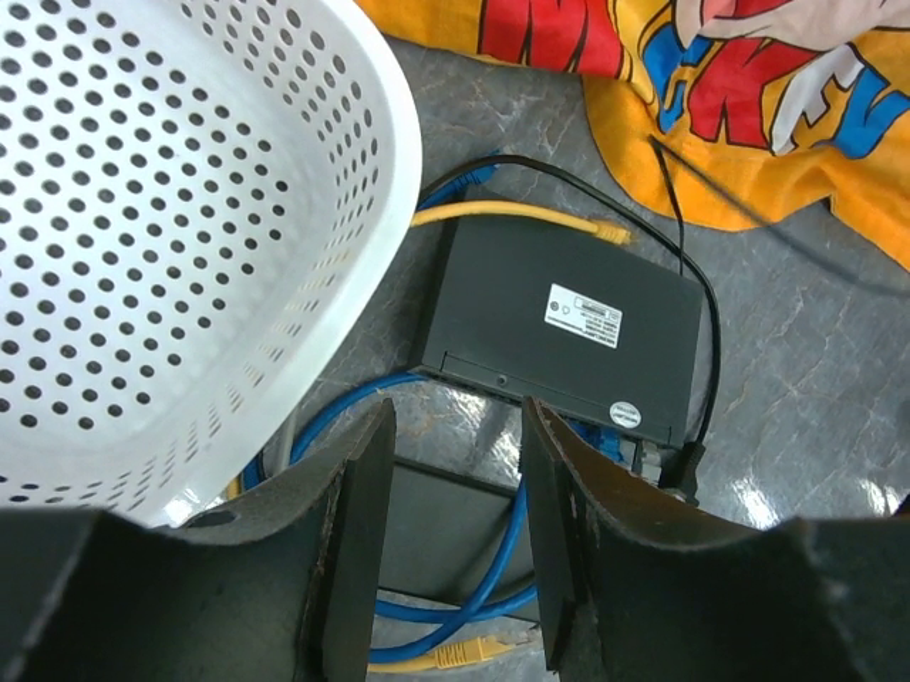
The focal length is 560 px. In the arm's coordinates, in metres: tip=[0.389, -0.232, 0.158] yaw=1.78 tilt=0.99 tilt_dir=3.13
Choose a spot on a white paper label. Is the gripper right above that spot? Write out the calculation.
White paper label: pixel (585, 313)
Where the gripper would land: (374, 400)
Error right in the image ≈ 0.109 m
Error up in the image ≈ 0.044 m
Image right, in the arm's axes = (cos(yaw), sin(yaw)) = (cos(1.78), sin(1.78)) = (-0.208, 0.978)
Image up, in the arm's axes = (-sin(yaw), cos(yaw)) = (-0.978, -0.208)
Move = error right × image right + error up × image up = 0.109 × (-0.208, 0.978) + 0.044 × (-0.978, -0.208) = (-0.066, 0.097) m
Goal = tip + move = (0.389, -0.232) + (-0.066, 0.097) = (0.323, -0.135) m
Distance to move = √((-0.066)² + 0.097²) = 0.117 m
Lined up (within 0.02 m)? 0.117 ≥ 0.02, so no
